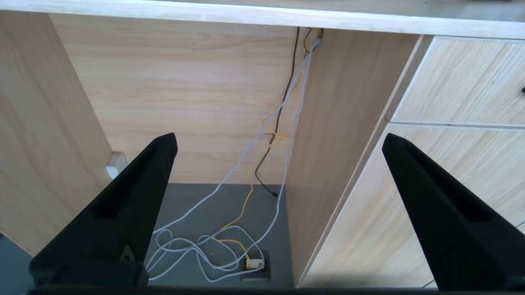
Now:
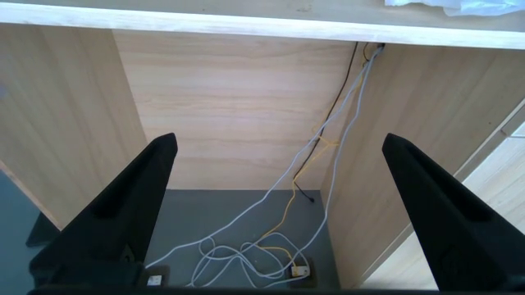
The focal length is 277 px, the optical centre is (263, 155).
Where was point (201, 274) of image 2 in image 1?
[155, 265]
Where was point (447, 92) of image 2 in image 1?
[356, 80]
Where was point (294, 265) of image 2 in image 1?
[247, 257]
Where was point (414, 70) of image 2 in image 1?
[338, 60]
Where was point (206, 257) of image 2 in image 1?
[162, 249]
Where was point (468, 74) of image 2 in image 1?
[368, 61]
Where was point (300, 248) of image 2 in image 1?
[256, 241]
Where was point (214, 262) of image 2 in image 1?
[169, 254]
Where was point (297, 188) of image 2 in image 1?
[259, 182]
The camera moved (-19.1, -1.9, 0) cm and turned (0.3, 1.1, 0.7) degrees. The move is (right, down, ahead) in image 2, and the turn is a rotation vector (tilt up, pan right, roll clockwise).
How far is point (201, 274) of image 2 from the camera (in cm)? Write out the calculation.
Same point in image 1: (155, 265)
Lens distortion: small
With the camera's turn undone = (155, 265) rotated by (-0.3, -1.1, -0.7) degrees = (150, 269)
Disparity in x = 150 - 201 = -51 px
Pixels from centre = 150 - 263 = -113 px
Depth = (focal length * move right - pixels from centre * move ahead) / disparity = (277 * (-19.1) - (-113) * 0) / (-51) = (-5290.7 - 0) / (-51) = -5290.7 / (-51) = 103.7 cm
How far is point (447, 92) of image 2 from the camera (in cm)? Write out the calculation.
Same point in image 1: (356, 80)
Lens distortion: small
With the camera's turn undone = (356, 80) rotated by (-0.3, -1.1, -0.7) degrees = (349, 81)
Disparity in x = 349 - 447 = -98 px
Pixels from centre = 349 - 263 = 86 px
Depth = (focal length * move right - pixels from centre * move ahead) / disparity = (277 * (-19.1) - 86 * 0) / (-98) = (-5290.7 - 0) / (-98) = -5290.7 / (-98) = 54.0 cm
